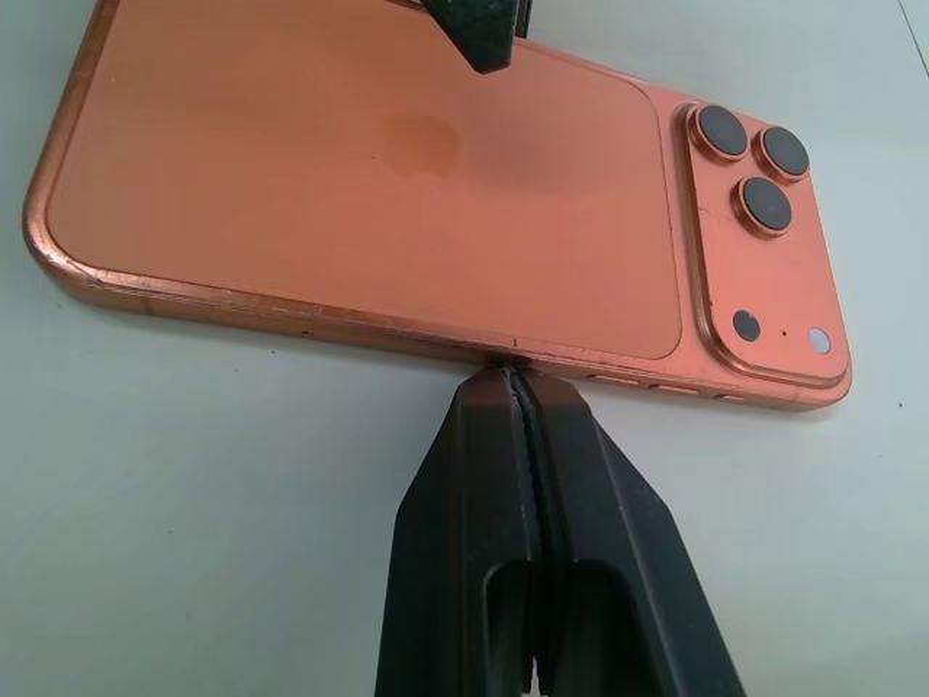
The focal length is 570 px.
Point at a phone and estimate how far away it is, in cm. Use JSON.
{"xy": [669, 196], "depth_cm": 11.8}
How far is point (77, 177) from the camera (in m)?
0.082
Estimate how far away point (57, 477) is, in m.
0.081
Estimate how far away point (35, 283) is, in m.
0.086
